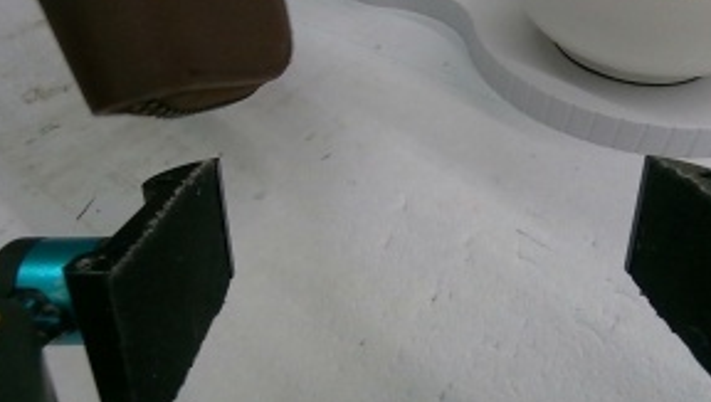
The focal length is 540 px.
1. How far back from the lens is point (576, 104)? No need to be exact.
It's about 220 mm away.
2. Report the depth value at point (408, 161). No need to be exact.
That's 220 mm.
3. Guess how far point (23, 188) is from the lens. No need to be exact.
It's 222 mm away.
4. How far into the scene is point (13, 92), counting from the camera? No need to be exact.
270 mm from the camera.
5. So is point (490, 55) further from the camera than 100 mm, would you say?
yes
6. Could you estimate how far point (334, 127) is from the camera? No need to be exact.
Depth: 238 mm.
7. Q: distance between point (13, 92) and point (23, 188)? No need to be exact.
About 75 mm.
